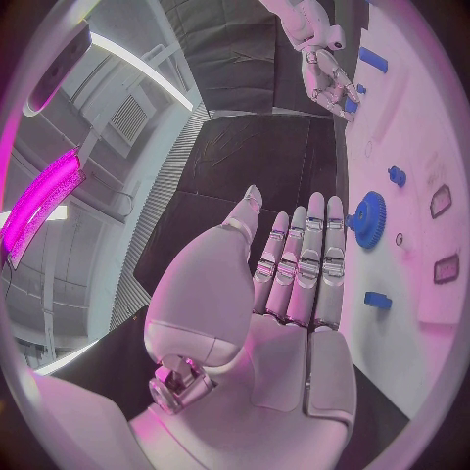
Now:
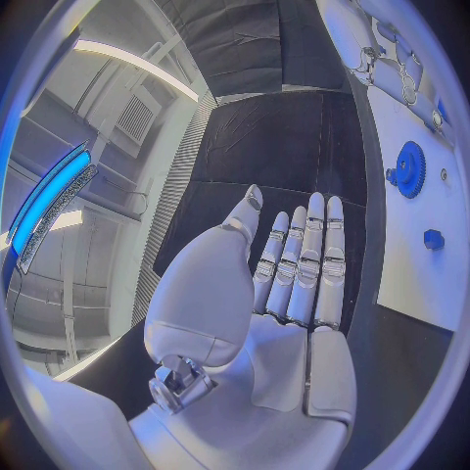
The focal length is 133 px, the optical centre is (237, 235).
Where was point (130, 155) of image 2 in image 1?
[120, 154]
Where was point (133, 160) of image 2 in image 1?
[123, 159]
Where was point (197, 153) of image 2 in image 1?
[185, 162]
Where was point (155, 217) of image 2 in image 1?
[139, 222]
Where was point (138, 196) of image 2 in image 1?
[124, 197]
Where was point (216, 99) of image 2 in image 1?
[209, 112]
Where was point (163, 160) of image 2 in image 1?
[152, 164]
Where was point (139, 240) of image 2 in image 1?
[122, 242]
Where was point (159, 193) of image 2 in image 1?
[145, 197]
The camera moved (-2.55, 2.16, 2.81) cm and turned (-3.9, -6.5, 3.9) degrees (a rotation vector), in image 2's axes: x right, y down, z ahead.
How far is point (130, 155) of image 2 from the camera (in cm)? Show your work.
Match in image 1: (120, 154)
Lens distortion: too large to triangulate
Depth ≈ 157.0 cm
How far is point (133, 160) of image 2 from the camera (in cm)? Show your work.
Match in image 1: (123, 159)
Lens distortion: too large to triangulate
Depth ≈ 170.7 cm
